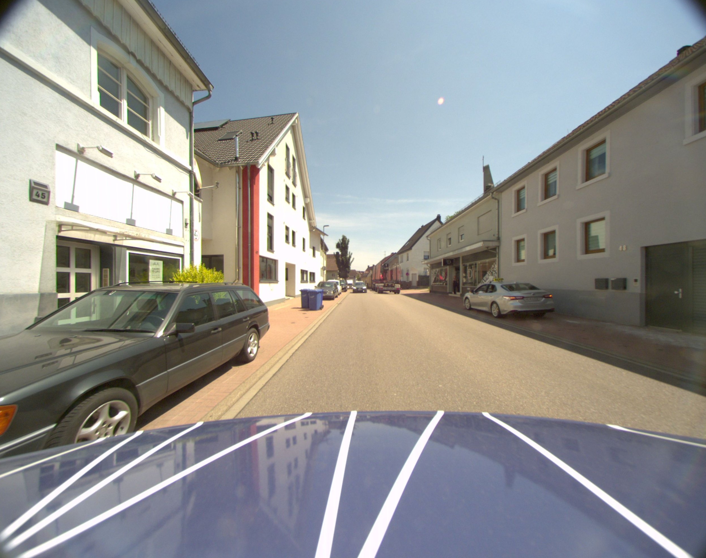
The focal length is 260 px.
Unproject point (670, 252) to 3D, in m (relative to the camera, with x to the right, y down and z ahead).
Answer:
(8.65, -0.72, 6.95)

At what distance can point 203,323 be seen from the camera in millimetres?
3608

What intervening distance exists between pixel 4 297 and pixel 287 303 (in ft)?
44.7

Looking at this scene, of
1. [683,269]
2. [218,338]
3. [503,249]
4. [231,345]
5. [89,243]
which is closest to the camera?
[218,338]

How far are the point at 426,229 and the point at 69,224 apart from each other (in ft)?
147

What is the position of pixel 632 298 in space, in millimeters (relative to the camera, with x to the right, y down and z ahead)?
(8541, 610, 7776)

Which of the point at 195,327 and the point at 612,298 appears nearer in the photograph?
the point at 195,327

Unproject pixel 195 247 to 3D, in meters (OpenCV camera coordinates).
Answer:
(-5.21, -1.03, 8.54)

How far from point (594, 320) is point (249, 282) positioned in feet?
46.9

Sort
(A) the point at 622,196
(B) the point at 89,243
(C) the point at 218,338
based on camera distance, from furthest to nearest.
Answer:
1. (A) the point at 622,196
2. (B) the point at 89,243
3. (C) the point at 218,338

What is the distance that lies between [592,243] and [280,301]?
15.8 metres

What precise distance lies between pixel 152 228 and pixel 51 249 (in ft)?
7.24

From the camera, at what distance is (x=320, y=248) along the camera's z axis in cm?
3114

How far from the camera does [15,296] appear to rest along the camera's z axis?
158 inches

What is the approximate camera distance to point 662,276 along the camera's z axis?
281 inches

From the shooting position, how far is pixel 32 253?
4212mm

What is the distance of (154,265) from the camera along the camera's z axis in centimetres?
768

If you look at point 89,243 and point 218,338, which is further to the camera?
point 89,243

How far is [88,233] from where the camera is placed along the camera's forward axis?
507cm

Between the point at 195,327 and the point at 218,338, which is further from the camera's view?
the point at 218,338

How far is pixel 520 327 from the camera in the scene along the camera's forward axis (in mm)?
8881

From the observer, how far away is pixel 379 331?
27.1 ft

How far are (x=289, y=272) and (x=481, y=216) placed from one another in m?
14.7
